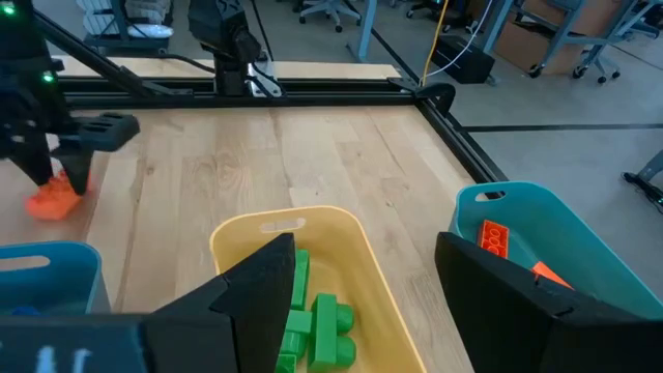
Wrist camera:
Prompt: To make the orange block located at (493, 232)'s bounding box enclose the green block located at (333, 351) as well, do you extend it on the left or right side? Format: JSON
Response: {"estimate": "left"}

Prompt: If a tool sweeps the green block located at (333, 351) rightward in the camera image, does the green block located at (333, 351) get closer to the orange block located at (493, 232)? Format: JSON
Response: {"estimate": "yes"}

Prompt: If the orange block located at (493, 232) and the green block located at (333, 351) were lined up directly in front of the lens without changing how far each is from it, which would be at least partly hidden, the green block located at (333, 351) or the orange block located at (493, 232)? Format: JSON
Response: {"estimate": "the orange block"}

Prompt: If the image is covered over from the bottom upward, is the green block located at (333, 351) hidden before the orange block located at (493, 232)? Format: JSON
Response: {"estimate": "yes"}

